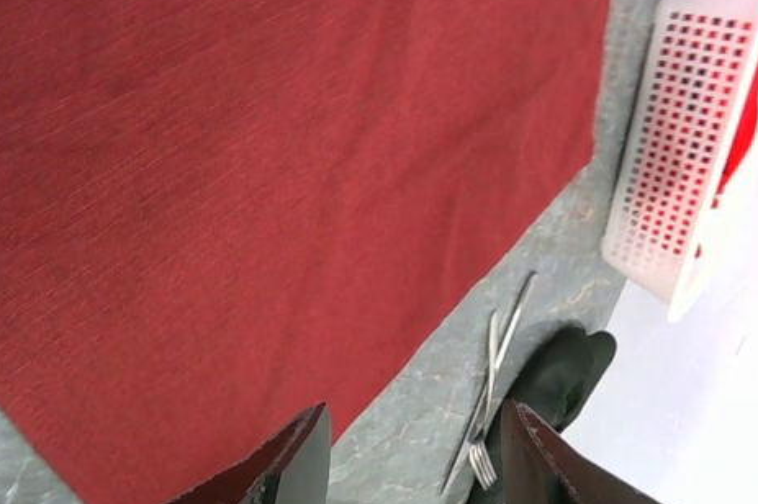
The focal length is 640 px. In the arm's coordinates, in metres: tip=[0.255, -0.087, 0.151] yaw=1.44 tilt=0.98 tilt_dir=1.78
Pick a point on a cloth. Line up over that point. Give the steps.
Cloth: at (205, 172)
Where the gripper would land: (75, 250)
Error right in the picture ≈ 0.057 m
Error up in the picture ≈ 0.010 m
Picture right, in the arm's axes = (cos(yaw), sin(yaw)) = (cos(1.44), sin(1.44)) = (0.130, 0.991)
Picture up, in the arm's axes = (-sin(yaw), cos(yaw)) = (-0.991, 0.130)
Move = error right × picture right + error up × picture up = 0.057 × (0.130, 0.991) + 0.010 × (-0.991, 0.130) = (-0.002, 0.058) m
Target = tip + move = (0.255, -0.087) + (-0.002, 0.058) = (0.253, -0.029) m
Length of the move = √((-0.002)² + 0.058²) = 0.058 m
Lined up already (within 0.02 m)? 0.058 ≥ 0.02, so no
